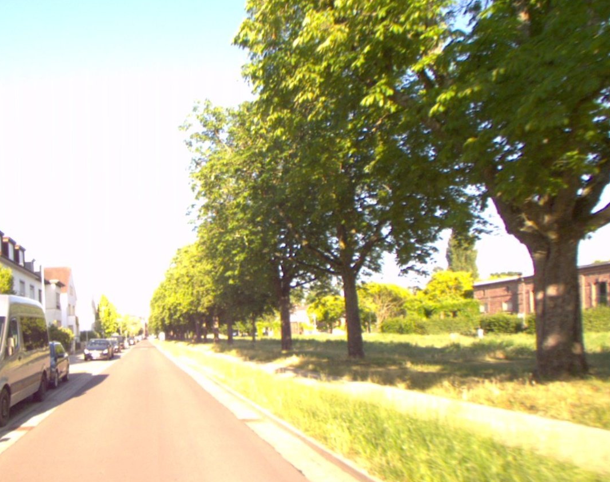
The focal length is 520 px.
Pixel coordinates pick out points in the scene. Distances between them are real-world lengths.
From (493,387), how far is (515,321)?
4311 centimetres

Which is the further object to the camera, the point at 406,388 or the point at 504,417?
the point at 406,388

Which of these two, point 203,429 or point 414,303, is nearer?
point 203,429

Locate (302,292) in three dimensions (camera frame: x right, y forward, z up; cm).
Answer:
(-53, 3633, -346)

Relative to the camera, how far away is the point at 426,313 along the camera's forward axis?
72006mm

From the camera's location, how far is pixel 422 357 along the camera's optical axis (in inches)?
804

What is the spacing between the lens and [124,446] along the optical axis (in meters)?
7.04

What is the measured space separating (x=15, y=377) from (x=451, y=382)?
9.22 metres

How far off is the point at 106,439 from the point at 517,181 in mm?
7527

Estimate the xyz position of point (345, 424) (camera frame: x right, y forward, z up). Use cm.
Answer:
(54, 774, -266)

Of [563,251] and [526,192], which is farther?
[563,251]

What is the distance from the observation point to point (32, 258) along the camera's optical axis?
45.5 metres

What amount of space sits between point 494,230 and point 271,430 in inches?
559

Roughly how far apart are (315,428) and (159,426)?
3.01 meters

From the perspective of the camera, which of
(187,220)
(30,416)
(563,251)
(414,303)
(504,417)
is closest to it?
(504,417)

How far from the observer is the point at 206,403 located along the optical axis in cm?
1091

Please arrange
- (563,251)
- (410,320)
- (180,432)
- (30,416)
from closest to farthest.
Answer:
(180,432), (30,416), (563,251), (410,320)

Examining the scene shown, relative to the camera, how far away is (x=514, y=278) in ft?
250

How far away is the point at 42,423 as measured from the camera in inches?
360

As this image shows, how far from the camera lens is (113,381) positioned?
17.4m

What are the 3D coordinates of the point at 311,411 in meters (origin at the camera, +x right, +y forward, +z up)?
(0.07, 8.74, -2.83)

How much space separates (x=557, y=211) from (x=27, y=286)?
39.4 meters

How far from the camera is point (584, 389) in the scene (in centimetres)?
1004
